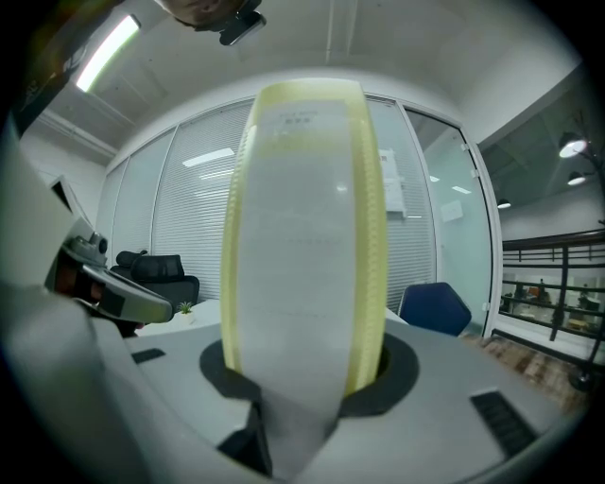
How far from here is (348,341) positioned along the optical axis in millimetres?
47

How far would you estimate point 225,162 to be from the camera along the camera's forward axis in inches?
33.92

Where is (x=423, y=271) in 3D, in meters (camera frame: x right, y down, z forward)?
(0.749, 0.198, 0.773)

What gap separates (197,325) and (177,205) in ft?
3.013

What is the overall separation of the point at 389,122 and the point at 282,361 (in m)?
1.463

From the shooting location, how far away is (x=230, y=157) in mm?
863

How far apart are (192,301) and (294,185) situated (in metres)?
0.972

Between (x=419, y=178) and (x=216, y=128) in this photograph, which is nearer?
(x=419, y=178)

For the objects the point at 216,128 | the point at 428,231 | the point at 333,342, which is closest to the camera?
the point at 333,342

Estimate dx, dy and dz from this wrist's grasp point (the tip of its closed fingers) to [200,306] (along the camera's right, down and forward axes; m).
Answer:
(-0.590, 0.311, 0.538)

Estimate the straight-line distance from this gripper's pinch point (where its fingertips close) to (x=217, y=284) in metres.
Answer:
0.911

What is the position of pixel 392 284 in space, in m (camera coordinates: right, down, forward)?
(0.513, 0.259, 0.774)

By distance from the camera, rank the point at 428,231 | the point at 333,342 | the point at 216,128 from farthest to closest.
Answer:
the point at 216,128 > the point at 428,231 > the point at 333,342

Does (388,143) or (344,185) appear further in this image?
(388,143)

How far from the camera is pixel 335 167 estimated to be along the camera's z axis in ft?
0.172

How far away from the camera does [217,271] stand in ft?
2.621

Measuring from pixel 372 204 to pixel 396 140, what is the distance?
1266 millimetres

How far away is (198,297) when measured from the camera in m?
0.785

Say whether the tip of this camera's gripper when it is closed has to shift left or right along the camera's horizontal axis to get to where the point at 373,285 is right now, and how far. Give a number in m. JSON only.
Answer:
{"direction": "right", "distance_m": 0.031}

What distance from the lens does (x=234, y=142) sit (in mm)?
874

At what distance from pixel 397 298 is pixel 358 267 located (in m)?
0.953

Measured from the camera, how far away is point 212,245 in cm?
81.4

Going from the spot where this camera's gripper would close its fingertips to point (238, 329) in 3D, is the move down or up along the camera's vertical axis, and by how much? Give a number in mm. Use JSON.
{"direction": "up", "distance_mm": 17}

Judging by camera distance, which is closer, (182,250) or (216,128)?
(182,250)

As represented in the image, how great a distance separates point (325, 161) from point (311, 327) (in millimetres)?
65

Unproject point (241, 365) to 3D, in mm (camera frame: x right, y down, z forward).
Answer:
(-30, 56, 49)

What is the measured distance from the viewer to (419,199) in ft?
2.645
